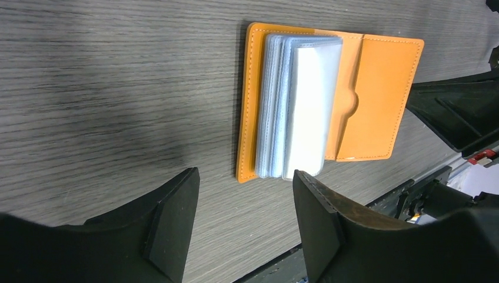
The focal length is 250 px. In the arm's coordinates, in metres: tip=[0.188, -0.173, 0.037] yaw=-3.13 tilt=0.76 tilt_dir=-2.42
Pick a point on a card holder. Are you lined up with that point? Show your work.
Card holder: pixel (380, 58)
Spot straight below the gripper: (221, 157)
Error right in the picture: about 0.127 m
Error up in the picture: about 0.059 m
Picture right, in the arm's axes = (cos(yaw), sin(yaw)) = (cos(-3.13), sin(-3.13)) = (-1.000, -0.012)
Picture up, in the arm's axes = (-sin(yaw), cos(yaw)) = (0.012, -1.000)
Move = error right * picture right + error up * picture up = 0.127 * (-1.000, -0.012) + 0.059 * (0.012, -1.000) = (-0.126, -0.061) m
Target = tip + move = (0.188, -0.173) + (-0.126, -0.061) = (0.062, -0.234) m
Distance to move = sqrt((-0.126)^2 + (-0.061)^2) = 0.140 m
Lined up (within 0.02 m)? 0.140 >= 0.02, so no
